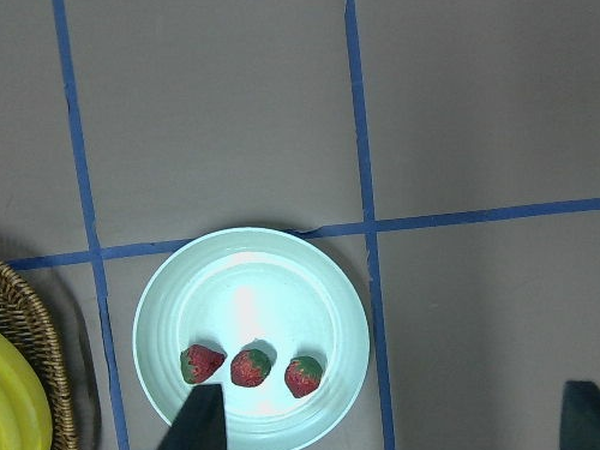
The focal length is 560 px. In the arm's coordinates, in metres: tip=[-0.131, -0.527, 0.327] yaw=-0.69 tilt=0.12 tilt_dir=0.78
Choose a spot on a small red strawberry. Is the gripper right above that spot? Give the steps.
Small red strawberry: at (199, 361)
Going straight down, the gripper lands at: (369, 273)
Offset right in the image ≈ -0.142 m
Offset up in the image ≈ -0.068 m
Image right, in the arm's axes = (cos(yaw), sin(yaw)) = (cos(-0.69), sin(-0.69)) = (0.771, -0.637)
Image up, in the arm's axes = (-sin(yaw), cos(yaw)) = (0.637, 0.771)
Move = offset right · image right + offset up · image up = -0.142 · (0.771, -0.637) + (-0.068) · (0.637, 0.771) = (-0.153, 0.038) m
Target = tip + move = (-0.131, -0.527) + (-0.153, 0.038) = (-0.284, -0.489) m
Length of the move = √((-0.153)² + 0.038²) = 0.158 m
Lined up (within 0.02 m)? 0.158 ≥ 0.02, so no
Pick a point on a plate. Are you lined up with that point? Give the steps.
Plate: at (241, 288)
Going straight down, the gripper lands at: (369, 273)
Offset right in the image ≈ -0.110 m
Offset up in the image ≈ -0.010 m
Image right, in the arm's axes = (cos(yaw), sin(yaw)) = (cos(-0.69), sin(-0.69)) = (0.771, -0.637)
Image up, in the arm's axes = (-sin(yaw), cos(yaw)) = (0.637, 0.771)
Move = offset right · image right + offset up · image up = -0.110 · (0.771, -0.637) + (-0.010) · (0.637, 0.771) = (-0.091, 0.062) m
Target = tip + move = (-0.131, -0.527) + (-0.091, 0.062) = (-0.222, -0.465) m
Length of the move = √((-0.091)² + 0.062²) = 0.110 m
Lined up (within 0.02 m)? 0.110 ≥ 0.02, so no
